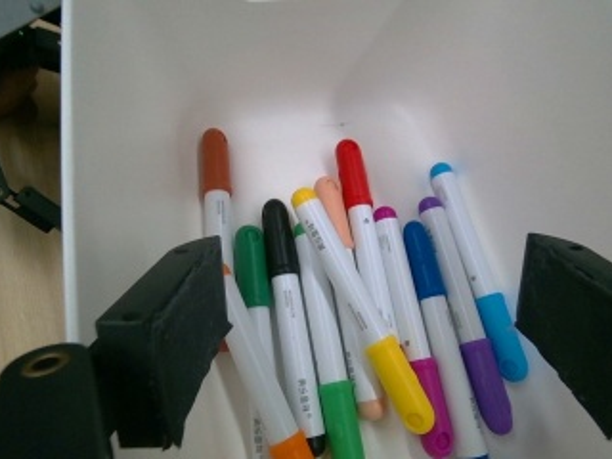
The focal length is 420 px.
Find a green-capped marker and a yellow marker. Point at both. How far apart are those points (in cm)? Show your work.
Green-capped marker: at (337, 396), depth ≈ 20.0 cm
Yellow marker: at (391, 364), depth ≈ 19.9 cm
Offset in the image plane ≈ 3.0 cm
Depth offset = 20.0 - 19.9 = 0.1 cm
Straight-line distance = √(offset in the image plane² + depth offset²) = √(3.0² + 0.1²) = 3.0 cm
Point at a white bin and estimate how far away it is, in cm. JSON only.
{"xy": [536, 90], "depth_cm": 19.6}
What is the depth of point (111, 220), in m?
0.112
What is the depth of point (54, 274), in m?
0.227
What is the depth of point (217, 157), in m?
0.242
